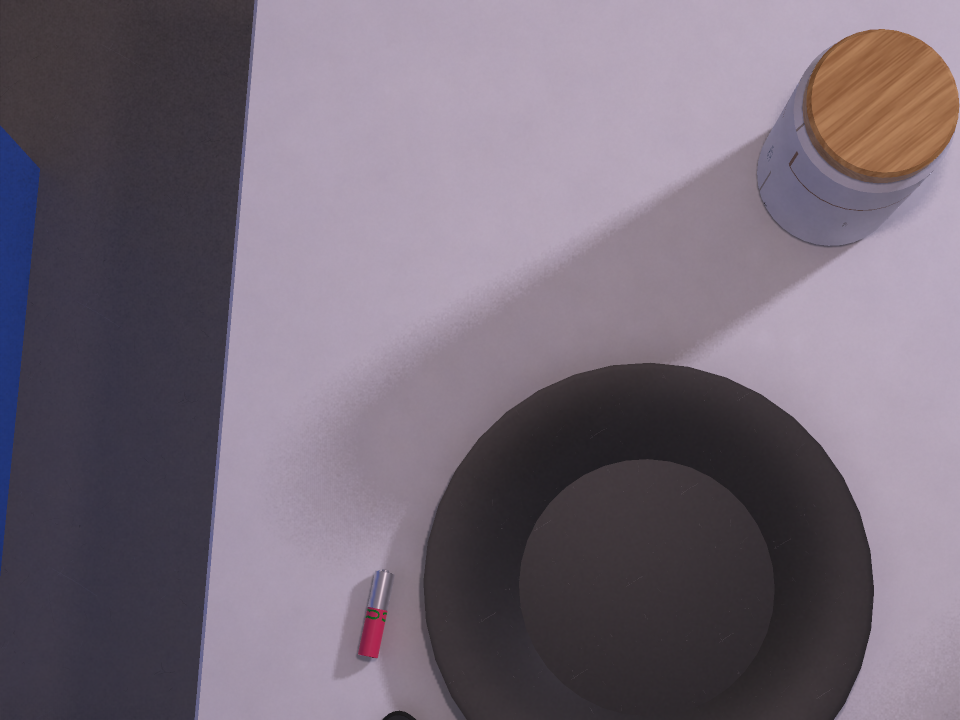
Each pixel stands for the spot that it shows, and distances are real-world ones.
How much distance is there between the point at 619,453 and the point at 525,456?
4.9 cm

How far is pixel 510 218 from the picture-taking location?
106.8 cm

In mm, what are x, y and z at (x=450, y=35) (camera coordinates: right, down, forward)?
(-16, -174, 1083)

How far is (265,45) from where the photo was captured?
1082 millimetres

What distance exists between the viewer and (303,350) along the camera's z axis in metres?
1.06

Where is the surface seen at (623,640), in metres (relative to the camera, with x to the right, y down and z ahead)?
(0.074, 0.144, 1.033)

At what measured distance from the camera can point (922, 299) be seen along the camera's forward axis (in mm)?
1063

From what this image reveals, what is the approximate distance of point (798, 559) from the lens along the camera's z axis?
40.73 inches

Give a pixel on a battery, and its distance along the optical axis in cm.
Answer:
[376,613], 102.9 cm

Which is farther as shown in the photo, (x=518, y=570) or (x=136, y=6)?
(x=136, y=6)

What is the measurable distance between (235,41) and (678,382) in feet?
2.64

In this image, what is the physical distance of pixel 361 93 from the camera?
1.08 metres

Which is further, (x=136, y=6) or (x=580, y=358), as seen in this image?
(x=136, y=6)

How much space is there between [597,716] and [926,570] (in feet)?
0.61

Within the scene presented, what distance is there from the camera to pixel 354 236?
1.07 meters

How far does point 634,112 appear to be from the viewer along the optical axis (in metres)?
1.08

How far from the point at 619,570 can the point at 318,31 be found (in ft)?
1.08

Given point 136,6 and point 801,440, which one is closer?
point 801,440

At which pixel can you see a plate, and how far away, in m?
(648, 558), 1.039 m
